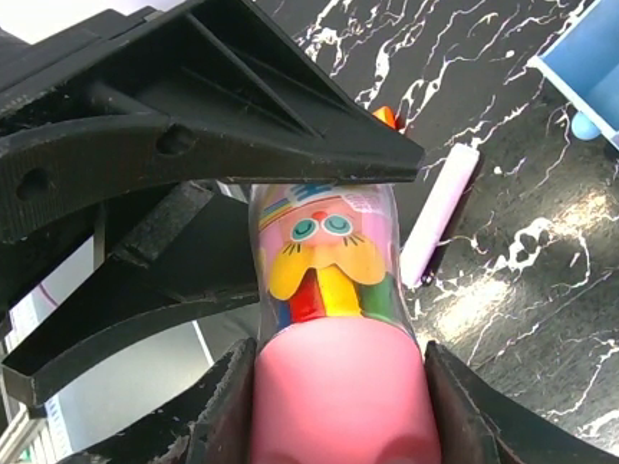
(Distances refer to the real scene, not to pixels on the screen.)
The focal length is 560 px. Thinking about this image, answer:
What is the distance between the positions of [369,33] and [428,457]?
0.48 metres

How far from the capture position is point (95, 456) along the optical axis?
78mm

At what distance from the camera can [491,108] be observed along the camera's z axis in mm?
437

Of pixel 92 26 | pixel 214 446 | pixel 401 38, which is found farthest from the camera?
pixel 401 38

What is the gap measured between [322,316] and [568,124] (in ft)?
1.10

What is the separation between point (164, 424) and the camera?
0.09 metres

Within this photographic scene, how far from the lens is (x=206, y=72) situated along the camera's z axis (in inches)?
6.45

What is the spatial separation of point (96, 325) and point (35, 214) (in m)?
0.06

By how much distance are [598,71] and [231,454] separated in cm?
36.8

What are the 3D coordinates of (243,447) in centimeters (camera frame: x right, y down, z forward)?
(-1.3, 4.1, 10.6)

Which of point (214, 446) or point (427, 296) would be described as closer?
point (214, 446)

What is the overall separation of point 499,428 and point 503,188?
362 millimetres

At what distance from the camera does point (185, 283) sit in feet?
0.63

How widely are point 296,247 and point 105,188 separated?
0.157 ft

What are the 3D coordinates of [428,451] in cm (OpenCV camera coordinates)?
(2.4, 4.5, 11.1)

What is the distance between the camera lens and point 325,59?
1.862 feet

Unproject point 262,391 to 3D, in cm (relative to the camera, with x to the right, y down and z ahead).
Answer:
(-1.0, 3.4, 11.9)

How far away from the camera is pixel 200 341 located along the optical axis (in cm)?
63.1

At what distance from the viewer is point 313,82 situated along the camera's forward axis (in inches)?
6.98

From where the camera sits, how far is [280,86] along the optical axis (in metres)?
0.17

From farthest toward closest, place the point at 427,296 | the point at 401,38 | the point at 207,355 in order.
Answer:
the point at 207,355 → the point at 401,38 → the point at 427,296

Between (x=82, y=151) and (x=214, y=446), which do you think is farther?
(x=82, y=151)
